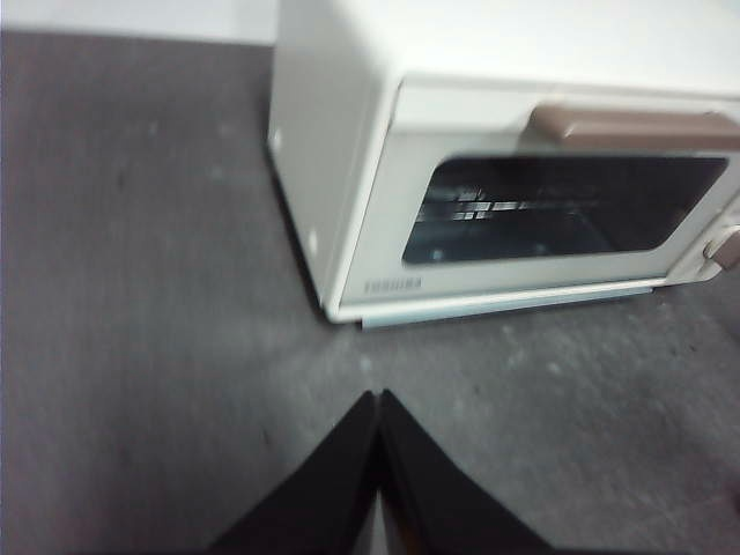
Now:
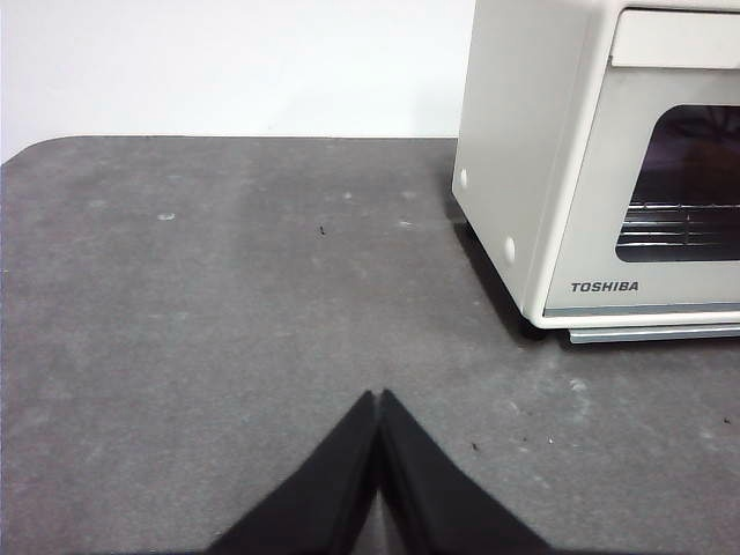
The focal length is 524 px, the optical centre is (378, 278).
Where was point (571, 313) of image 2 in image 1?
[364, 305]
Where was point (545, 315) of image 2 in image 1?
[340, 309]
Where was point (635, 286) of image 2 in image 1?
[419, 282]
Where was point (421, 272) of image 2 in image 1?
[232, 239]
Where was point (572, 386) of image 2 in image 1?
[361, 366]
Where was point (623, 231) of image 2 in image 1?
[407, 245]
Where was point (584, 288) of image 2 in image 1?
[375, 286]
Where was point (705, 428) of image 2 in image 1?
[459, 398]
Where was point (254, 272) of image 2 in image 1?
[39, 242]
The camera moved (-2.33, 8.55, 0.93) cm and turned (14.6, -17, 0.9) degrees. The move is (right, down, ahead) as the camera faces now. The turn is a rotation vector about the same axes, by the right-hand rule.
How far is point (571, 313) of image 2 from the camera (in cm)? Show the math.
Match in image 1: (364, 305)
Lens distortion: small
With the camera's turn undone = (364, 305) rotated by (-14.6, 17, -0.9) degrees = (529, 447)
Disparity in y = 447 - 313 = 134 px
Pixels from centre = 447 - 278 = 169 px
Depth = (focal length * move down - pixels from centre * move ahead) / disparity = (524 * 8.55 - 169 * 0.93) / 134 = (4480.2 - 157.17) / 134 = 4323.03 / 134 = 32.3 cm
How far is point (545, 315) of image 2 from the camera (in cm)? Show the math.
Match in image 1: (340, 309)
Lens distortion: small
With the camera's turn undone = (340, 309) rotated by (-14.6, 17, -0.9) degrees = (502, 451)
Disparity in y = 451 - 315 = 136 px
Pixels from centre = 451 - 278 = 173 px
Depth = (focal length * move down - pixels from centre * move ahead) / disparity = (524 * 8.55 - 173 * 0.93) / 136 = (4480.2 - 160.89) / 136 = 4319.31 / 136 = 31.8 cm
